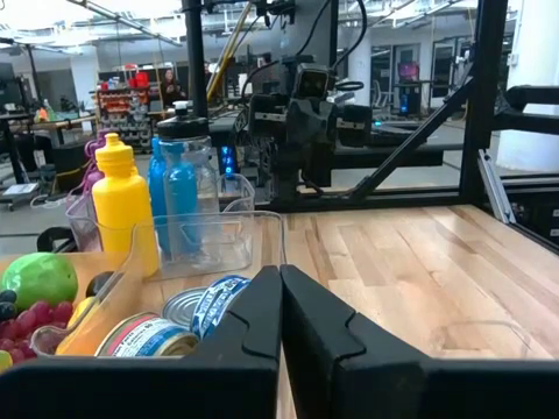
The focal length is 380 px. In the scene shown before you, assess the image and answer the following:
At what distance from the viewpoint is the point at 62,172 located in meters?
4.382

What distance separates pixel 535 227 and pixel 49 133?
5170 millimetres

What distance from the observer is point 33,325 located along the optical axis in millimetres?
342

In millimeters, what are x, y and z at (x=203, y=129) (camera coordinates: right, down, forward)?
(-99, -102, 477)

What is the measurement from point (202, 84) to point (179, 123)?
2.230 ft

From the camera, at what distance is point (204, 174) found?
20.19 inches

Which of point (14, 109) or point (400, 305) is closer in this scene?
point (400, 305)

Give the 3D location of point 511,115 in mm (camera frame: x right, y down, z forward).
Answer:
(450, -183, 775)

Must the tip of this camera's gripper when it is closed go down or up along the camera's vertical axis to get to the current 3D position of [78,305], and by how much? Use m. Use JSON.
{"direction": "down", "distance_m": 0.081}

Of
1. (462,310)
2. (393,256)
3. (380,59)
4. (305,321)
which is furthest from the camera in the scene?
(380,59)

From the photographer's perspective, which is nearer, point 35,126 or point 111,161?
point 111,161

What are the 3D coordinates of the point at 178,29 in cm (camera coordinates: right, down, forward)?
(-137.4, -244.1, 500.8)

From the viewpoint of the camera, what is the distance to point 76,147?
4.458 meters

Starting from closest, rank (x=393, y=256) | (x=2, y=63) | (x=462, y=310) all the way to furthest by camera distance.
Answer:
(x=462, y=310) → (x=393, y=256) → (x=2, y=63)

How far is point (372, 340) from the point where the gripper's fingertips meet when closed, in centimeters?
4.7

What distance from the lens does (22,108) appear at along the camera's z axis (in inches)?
155.37

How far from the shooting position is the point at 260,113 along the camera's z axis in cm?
56.8

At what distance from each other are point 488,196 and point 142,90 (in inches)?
192.69

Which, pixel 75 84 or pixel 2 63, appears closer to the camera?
pixel 2 63

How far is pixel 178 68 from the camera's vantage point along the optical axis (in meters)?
4.976

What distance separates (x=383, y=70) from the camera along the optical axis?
4.946m

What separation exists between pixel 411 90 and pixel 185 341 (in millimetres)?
5183

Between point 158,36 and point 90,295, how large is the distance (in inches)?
211.17

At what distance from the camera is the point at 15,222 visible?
11.371 feet

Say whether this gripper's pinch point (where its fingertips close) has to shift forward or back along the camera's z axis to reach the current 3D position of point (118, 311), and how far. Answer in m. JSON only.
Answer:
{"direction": "forward", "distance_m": 0.266}

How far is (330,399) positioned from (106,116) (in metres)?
5.503

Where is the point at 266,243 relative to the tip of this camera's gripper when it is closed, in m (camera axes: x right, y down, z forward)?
(-0.024, 0.036, 0.508)
